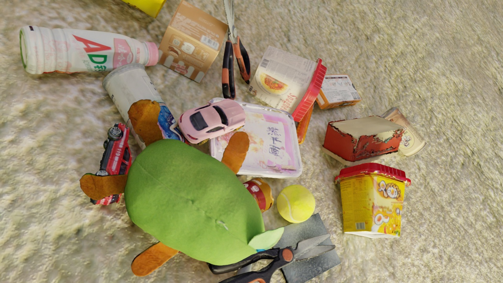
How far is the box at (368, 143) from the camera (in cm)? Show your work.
Edge pixels: (322, 145), (403, 134)
Real span ~ 17.0 cm
Span in pixels = sqrt((403 - 322)**2 + (145 - 134)**2) = 82 px
Focal length ~ 360 px
Depth = focal length * real span / span in pixels = 360 * 17.0 / 82 = 74.6 cm
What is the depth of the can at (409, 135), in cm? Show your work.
Edge pixels: (385, 112), (416, 153)
Real span ~ 12.4 cm
Span in pixels = sqrt((416 - 385)**2 + (153 - 112)**2) = 51 px
Depth = focal length * real span / span in pixels = 360 * 12.4 / 51 = 87.5 cm
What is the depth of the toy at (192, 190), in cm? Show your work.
Edge pixels: (80, 185), (245, 113)
Real span ~ 23.1 cm
Span in pixels = sqrt((245 - 80)**2 + (185 - 113)**2) = 180 px
Depth = focal length * real span / span in pixels = 360 * 23.1 / 180 = 46.2 cm
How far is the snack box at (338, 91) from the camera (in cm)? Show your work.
Edge pixels: (315, 100), (361, 99)
Real span ~ 10.4 cm
Span in pixels = sqrt((361 - 315)**2 + (100 - 99)**2) = 46 px
Depth = focal length * real span / span in pixels = 360 * 10.4 / 46 = 81.4 cm
